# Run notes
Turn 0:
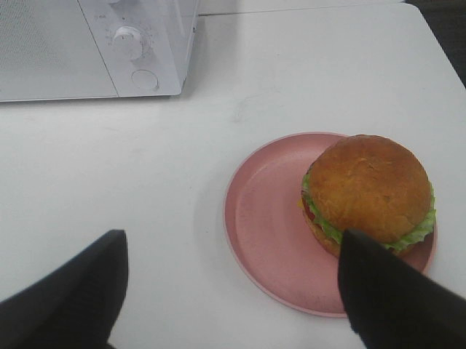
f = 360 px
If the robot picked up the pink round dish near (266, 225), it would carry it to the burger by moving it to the right in the frame.
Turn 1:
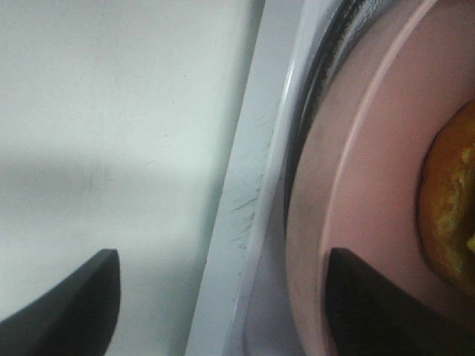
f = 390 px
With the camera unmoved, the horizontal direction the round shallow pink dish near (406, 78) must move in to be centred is left.
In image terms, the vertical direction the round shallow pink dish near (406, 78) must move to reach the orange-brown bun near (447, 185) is down.
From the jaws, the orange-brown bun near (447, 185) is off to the right as seen in the photo.
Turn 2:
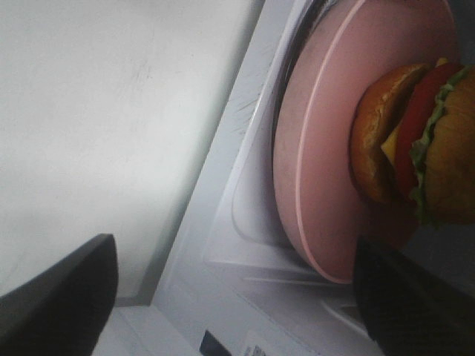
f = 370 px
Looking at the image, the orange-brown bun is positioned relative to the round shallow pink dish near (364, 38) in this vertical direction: down.
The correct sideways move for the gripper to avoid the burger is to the left.
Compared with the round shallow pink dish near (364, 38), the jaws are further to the left in the image.
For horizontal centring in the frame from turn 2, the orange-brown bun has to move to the left.
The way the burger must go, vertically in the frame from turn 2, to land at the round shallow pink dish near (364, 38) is up.
